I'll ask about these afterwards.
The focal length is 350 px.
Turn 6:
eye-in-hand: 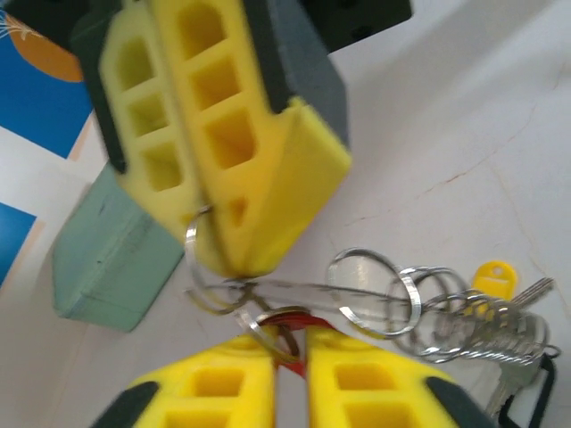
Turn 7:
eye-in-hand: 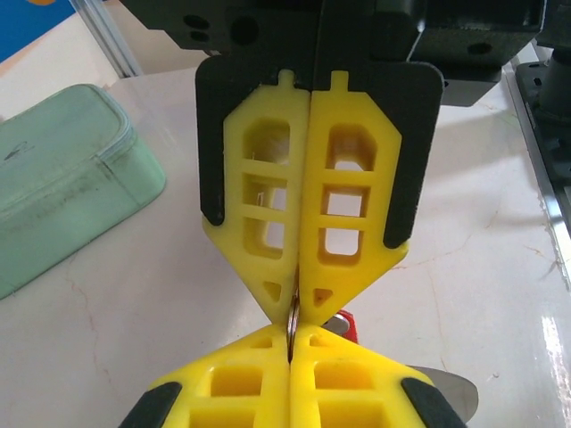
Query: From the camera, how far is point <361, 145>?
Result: 0.083 m
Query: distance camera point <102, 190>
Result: 0.385 m
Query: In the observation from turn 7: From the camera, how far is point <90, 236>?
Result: 0.401 m
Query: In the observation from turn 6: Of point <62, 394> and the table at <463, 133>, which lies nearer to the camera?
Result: the table at <463, 133>
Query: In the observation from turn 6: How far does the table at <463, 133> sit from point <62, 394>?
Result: 0.629 m
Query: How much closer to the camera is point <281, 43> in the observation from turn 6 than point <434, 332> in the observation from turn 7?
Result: 0.186 m
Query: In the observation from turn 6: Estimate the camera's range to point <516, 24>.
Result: 0.276 m
